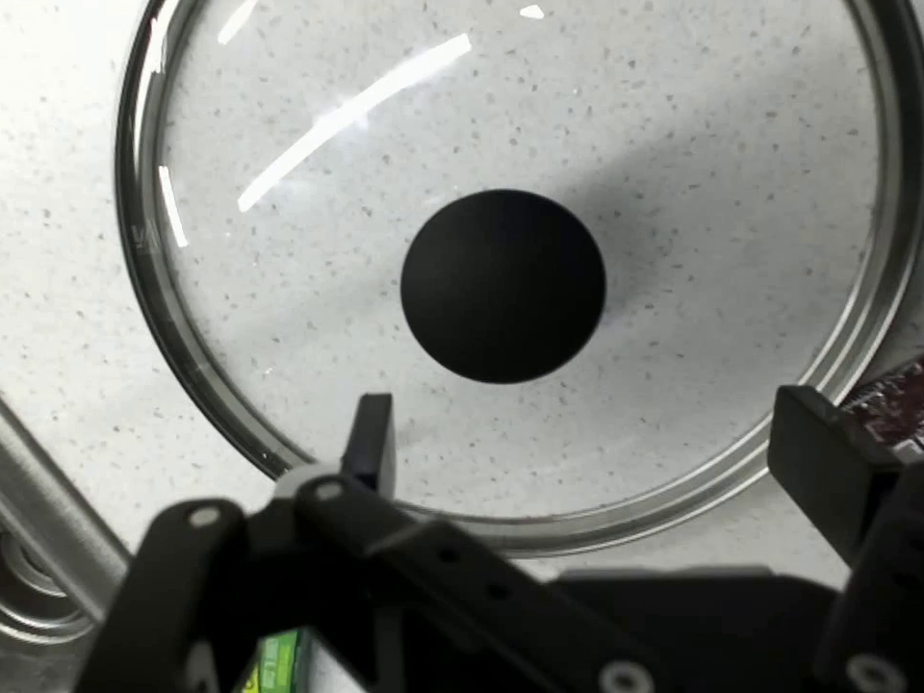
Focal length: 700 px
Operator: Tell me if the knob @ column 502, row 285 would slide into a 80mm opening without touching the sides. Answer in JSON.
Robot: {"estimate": true}
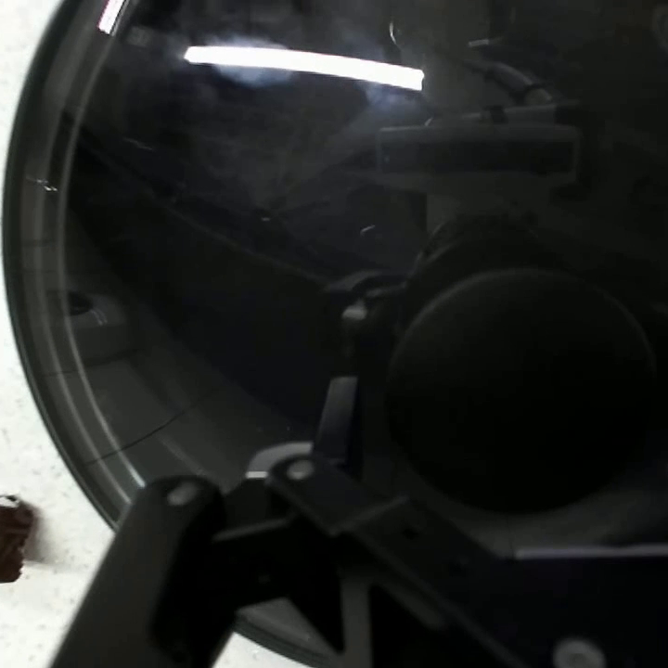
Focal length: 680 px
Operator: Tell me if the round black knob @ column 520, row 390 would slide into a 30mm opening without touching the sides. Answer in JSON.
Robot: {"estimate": false}
